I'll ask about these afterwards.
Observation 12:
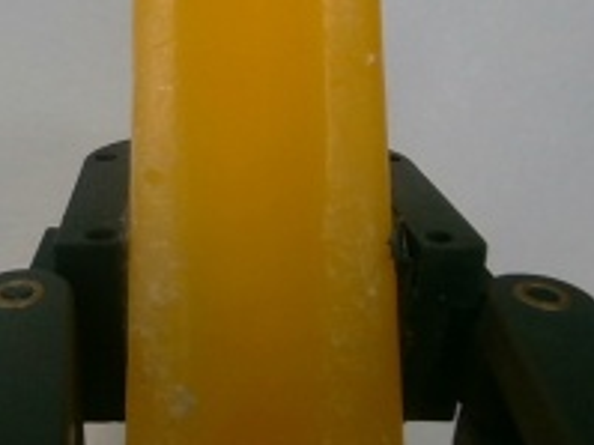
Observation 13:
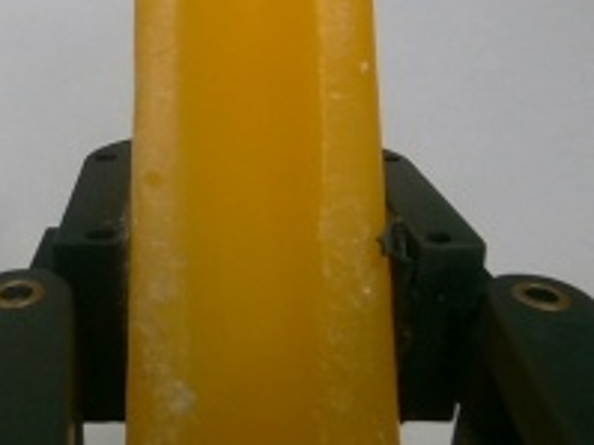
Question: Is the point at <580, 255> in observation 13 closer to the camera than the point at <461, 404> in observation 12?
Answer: nope

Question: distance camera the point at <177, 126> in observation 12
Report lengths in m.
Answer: ~0.078 meters

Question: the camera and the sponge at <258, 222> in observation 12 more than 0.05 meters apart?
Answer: yep

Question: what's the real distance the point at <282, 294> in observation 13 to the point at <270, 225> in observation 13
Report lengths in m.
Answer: ~0.008 meters

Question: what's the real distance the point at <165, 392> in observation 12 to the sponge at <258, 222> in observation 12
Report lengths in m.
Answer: ~0.022 meters

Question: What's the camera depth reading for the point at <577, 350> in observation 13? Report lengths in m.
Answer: ~0.072 meters

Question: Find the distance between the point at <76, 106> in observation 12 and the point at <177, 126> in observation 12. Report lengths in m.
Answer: ~0.105 meters

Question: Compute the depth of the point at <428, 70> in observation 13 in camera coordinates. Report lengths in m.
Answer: ~0.297 meters

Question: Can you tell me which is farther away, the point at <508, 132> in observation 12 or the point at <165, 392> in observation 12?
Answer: the point at <508, 132> in observation 12

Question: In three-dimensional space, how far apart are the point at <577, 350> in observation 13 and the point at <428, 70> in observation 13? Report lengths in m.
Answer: ~0.241 meters

